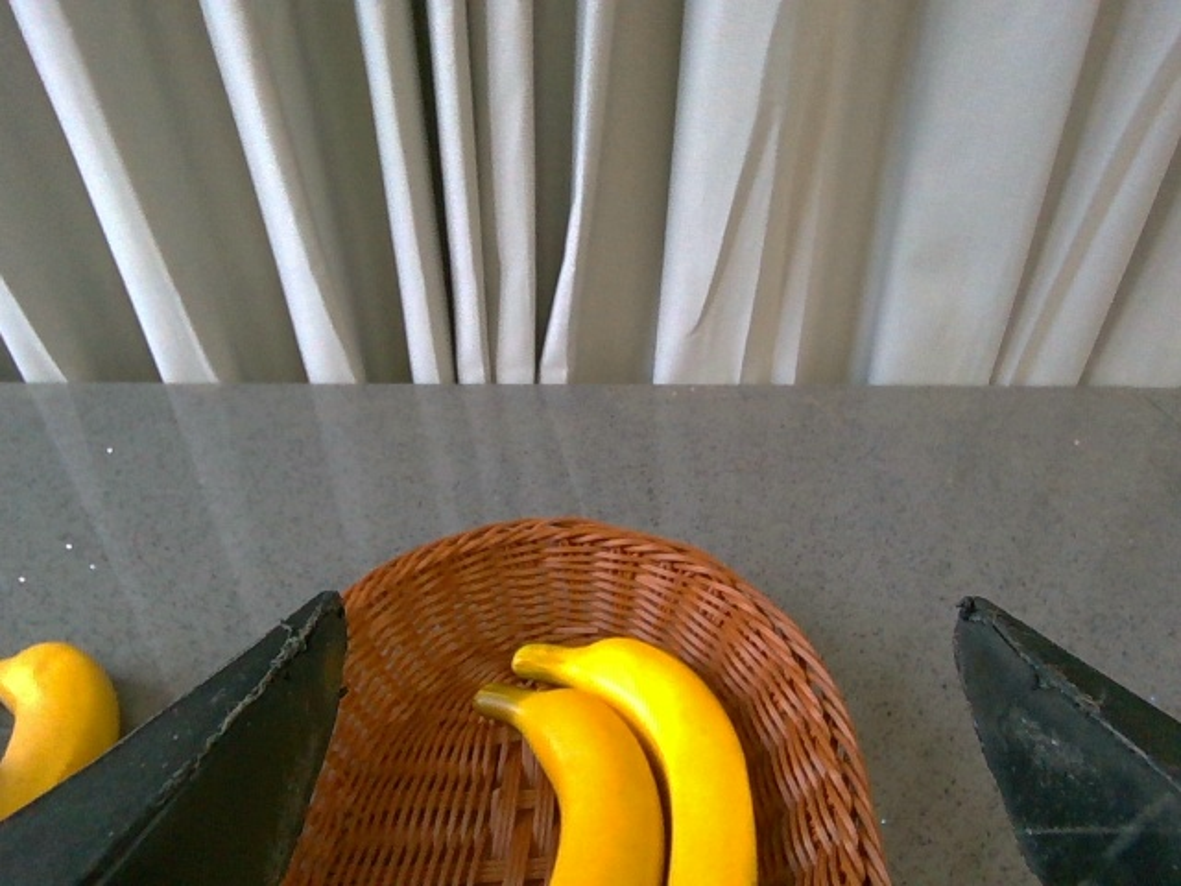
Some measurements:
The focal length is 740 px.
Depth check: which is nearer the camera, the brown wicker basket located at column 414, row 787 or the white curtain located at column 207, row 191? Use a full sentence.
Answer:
Of the brown wicker basket located at column 414, row 787 and the white curtain located at column 207, row 191, the lower depth value goes to the brown wicker basket.
